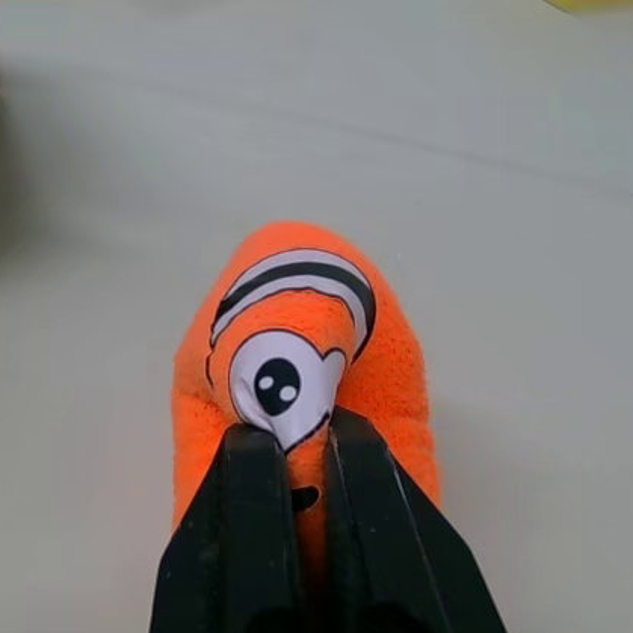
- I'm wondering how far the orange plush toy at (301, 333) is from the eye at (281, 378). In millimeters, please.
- 8 mm.
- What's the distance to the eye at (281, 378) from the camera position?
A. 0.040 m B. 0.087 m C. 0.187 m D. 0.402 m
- B
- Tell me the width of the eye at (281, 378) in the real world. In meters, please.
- 0.016 m.
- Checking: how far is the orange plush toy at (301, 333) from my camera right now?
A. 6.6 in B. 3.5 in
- B
